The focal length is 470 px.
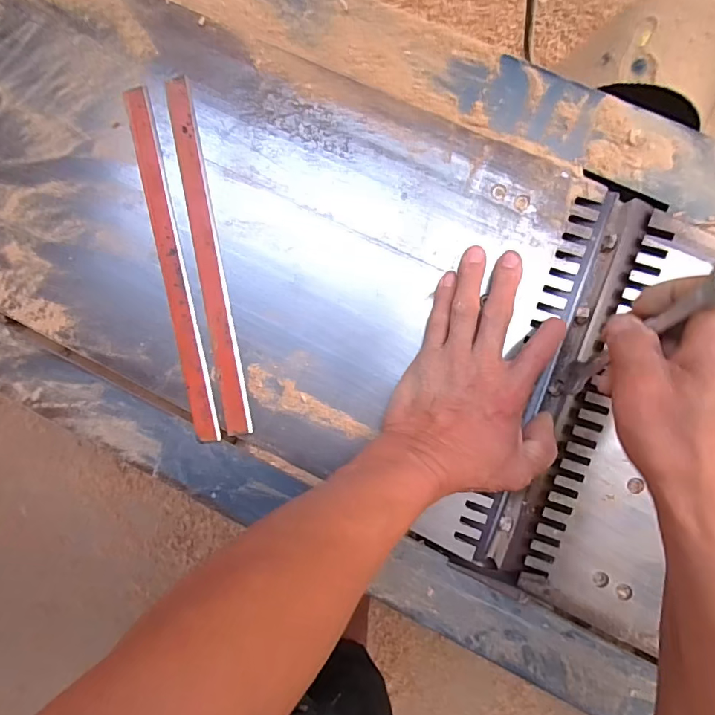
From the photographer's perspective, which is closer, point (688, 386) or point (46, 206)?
point (688, 386)

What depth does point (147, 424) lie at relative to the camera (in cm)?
41.6

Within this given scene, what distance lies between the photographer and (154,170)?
0.397m

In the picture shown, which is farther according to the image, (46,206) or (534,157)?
(46,206)

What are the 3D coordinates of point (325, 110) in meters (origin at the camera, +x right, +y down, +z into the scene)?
(-0.026, -0.201, 0.379)

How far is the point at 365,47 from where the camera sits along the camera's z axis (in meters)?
0.374

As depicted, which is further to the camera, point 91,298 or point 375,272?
point 91,298

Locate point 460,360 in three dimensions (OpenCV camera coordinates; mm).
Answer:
(75, 2, 342)

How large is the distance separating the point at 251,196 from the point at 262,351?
0.428 ft

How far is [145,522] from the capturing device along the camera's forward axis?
1.362 m

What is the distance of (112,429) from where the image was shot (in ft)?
1.393

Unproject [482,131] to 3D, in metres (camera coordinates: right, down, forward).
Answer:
(0.097, -0.175, 0.362)

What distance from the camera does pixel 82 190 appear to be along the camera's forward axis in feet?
1.346

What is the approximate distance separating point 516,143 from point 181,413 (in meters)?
0.352

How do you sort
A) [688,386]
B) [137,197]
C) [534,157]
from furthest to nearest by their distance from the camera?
[137,197]
[534,157]
[688,386]

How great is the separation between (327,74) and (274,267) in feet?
0.529

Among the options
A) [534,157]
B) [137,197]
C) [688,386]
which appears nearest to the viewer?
[688,386]

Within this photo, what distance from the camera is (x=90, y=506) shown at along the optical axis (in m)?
1.357

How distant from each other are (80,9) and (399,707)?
1.527m

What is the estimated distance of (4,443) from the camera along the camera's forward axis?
1460 mm

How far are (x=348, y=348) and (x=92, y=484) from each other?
1.272m

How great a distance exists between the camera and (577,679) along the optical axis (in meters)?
0.375

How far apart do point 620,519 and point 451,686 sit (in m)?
1.131
